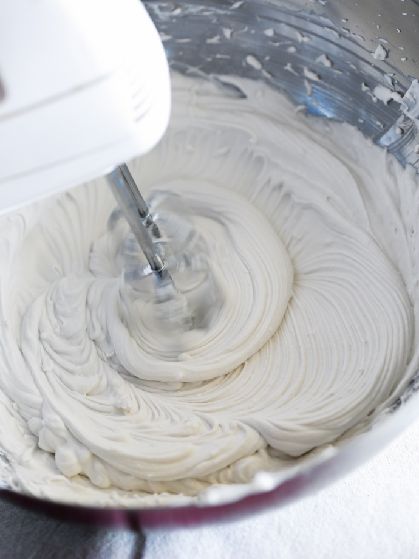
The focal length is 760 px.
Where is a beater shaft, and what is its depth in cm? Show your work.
Location: (136, 214)
Opposite edges: (116, 168), (162, 274)
Size in the image = √((162 − 116)² + (274 − 168)²) = 116 px
Actual size ≈ 7.0 cm
Depth = focal length × actual size ÷ size in the image = 760 × 7.0 ÷ 116 = 45.9 cm
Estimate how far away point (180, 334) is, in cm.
51.9
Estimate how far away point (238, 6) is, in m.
0.56
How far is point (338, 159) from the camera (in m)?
0.56
